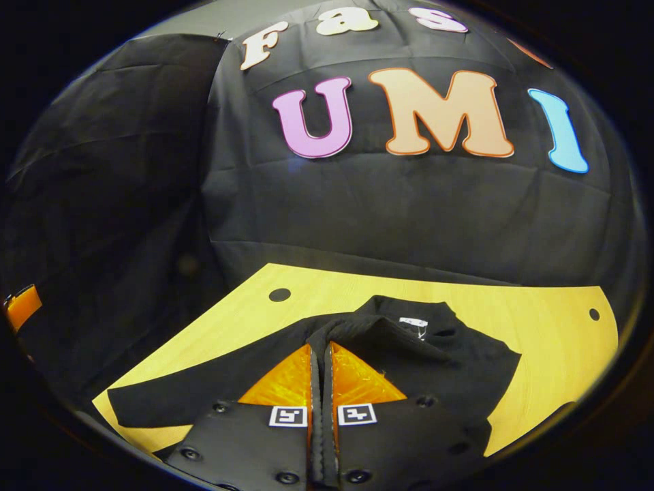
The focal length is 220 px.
Identify whichever of the black garment located at (471, 372) and the surface at (206, 336) lies farther from the camera.
The surface at (206, 336).
Give the depth of the surface at (345, 242) relative to the camera.
Somewhere near 76.4 cm.
Give the 3D distance separating the surface at (172, 184) and the surface at (276, 273).
Just about 63.5 cm.
How far is the surface at (345, 242) to the black garment located at (471, 372)?
Around 59.6 cm.
